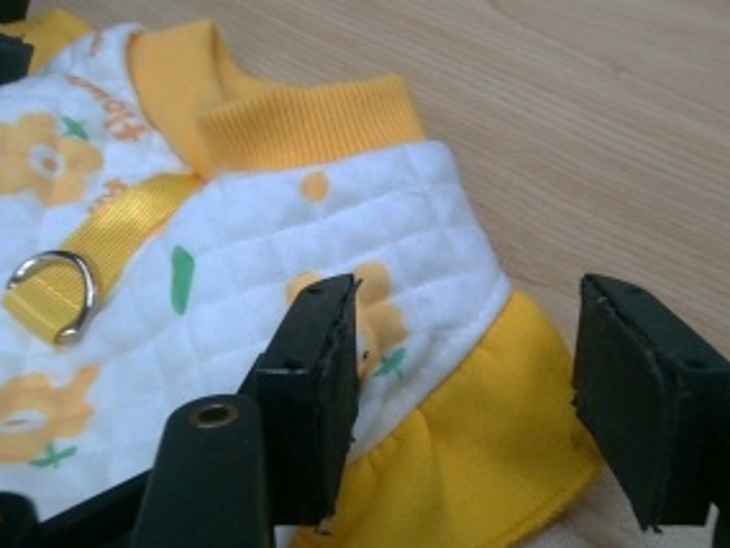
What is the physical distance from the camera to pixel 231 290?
0.379ft

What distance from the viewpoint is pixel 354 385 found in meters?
0.086

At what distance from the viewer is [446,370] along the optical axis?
0.106 metres

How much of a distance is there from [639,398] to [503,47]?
0.146m

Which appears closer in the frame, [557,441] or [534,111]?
[557,441]

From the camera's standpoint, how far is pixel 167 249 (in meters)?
0.124

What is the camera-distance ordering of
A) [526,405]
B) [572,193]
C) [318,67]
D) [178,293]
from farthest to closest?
[318,67] > [572,193] > [178,293] > [526,405]

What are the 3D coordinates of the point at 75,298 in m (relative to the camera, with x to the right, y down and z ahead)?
(-0.067, 0.006, 0.137)

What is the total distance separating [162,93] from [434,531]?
141mm

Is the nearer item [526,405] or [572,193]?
[526,405]

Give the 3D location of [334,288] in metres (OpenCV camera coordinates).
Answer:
(-0.005, 0.002, 0.089)

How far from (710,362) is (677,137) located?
0.109m

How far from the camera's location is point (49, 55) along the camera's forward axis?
7.90 inches

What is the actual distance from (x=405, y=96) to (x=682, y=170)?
77mm

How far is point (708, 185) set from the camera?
0.451ft

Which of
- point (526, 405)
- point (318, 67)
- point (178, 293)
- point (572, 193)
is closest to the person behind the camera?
point (526, 405)

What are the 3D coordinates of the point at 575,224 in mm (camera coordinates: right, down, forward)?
(54, -13, 139)

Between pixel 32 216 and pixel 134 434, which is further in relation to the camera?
pixel 32 216

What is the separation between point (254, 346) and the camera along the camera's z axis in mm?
102

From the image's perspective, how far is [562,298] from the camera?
128mm

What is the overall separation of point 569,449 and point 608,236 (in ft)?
0.194

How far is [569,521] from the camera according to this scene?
102 millimetres

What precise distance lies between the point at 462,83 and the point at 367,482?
0.129 metres
